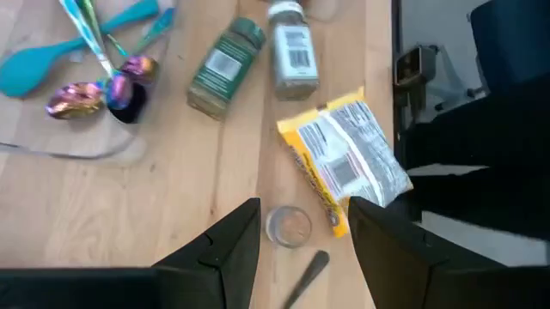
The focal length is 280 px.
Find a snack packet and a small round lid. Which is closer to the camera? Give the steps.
Snack packet: at (345, 167), depth ~ 30.3 cm
Small round lid: at (288, 225), depth ~ 25.7 cm
Compare the depths: 25.7 < 30.3
Closer: small round lid
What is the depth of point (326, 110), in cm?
32.5
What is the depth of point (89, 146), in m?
0.272
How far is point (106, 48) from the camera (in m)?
0.290
